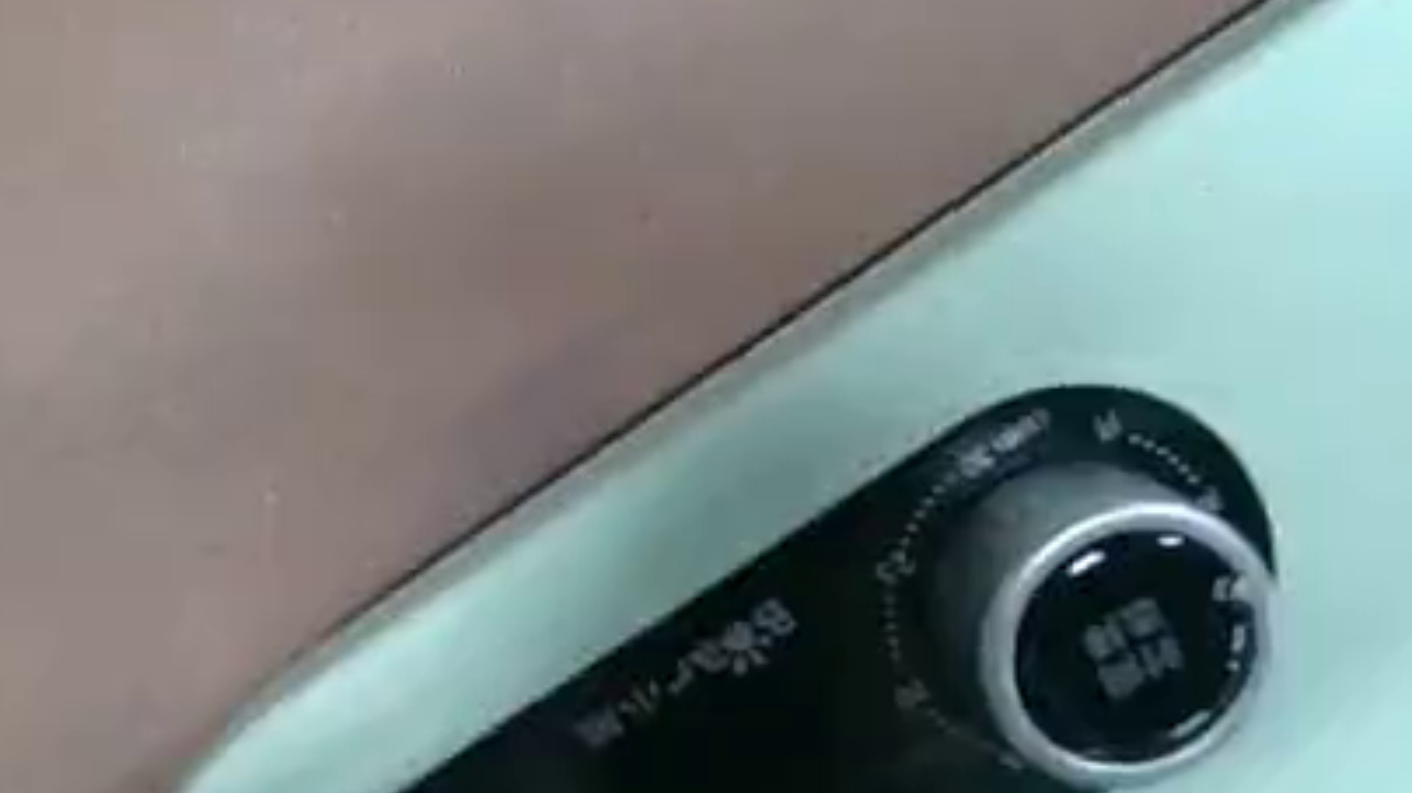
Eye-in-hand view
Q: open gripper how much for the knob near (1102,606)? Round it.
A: I'd estimate 4 cm.
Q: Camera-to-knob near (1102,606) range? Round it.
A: The knob near (1102,606) sits about 14 cm away.
